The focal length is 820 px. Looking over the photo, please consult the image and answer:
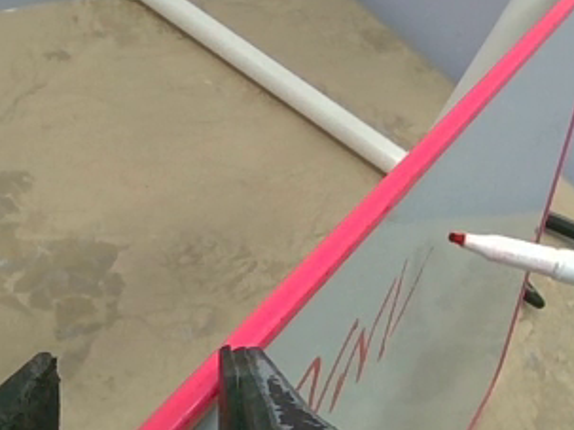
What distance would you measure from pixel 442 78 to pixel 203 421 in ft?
2.620

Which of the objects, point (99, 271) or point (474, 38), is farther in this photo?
point (474, 38)

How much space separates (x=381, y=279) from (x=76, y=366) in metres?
0.300

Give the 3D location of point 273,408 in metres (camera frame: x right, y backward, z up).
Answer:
(-0.002, -0.115, -0.027)

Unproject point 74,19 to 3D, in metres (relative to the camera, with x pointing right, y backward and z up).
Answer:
(-0.191, -0.716, 0.175)

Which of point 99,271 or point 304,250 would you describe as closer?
point 99,271

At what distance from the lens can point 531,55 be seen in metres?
0.305

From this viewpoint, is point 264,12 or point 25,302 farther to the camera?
point 264,12

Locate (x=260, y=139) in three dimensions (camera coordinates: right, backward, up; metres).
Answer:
(-0.025, -0.702, 0.065)

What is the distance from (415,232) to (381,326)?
0.030 meters

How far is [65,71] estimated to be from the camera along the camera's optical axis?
2.176 feet

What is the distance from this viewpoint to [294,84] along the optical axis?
73.4 cm

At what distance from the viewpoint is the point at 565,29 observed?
13.50 inches

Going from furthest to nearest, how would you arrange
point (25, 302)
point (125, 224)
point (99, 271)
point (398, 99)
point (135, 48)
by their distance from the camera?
1. point (398, 99)
2. point (135, 48)
3. point (125, 224)
4. point (99, 271)
5. point (25, 302)

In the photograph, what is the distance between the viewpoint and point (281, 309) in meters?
0.167

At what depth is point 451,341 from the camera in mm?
335

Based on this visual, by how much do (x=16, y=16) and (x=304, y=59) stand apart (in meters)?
0.284

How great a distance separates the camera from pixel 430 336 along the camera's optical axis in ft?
0.998

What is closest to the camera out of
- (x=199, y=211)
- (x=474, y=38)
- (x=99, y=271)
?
(x=99, y=271)

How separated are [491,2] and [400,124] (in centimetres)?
19.8

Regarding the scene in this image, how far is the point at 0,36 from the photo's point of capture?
0.662m

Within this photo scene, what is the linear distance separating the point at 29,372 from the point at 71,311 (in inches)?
15.15

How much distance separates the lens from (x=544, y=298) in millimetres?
705
